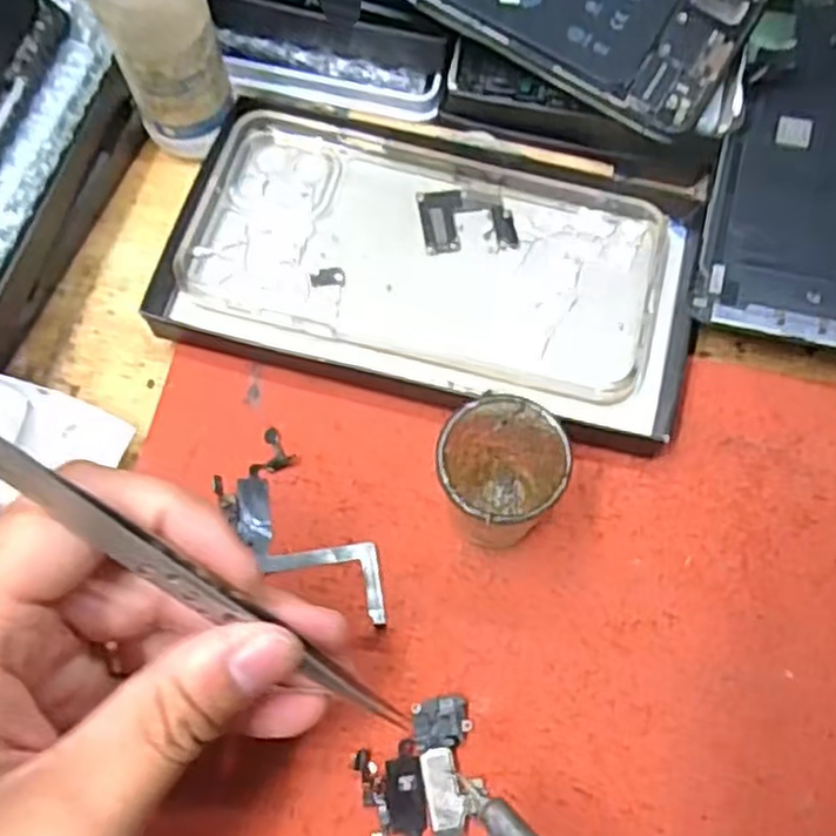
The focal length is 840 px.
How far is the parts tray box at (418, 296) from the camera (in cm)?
29.3
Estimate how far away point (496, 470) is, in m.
0.236
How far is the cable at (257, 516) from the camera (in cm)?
26.8
